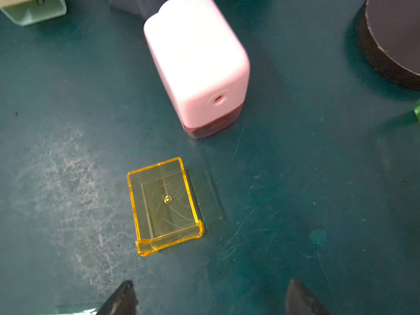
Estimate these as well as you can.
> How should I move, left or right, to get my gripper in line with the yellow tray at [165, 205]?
left
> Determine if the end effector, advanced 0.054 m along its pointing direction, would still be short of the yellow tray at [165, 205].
Yes
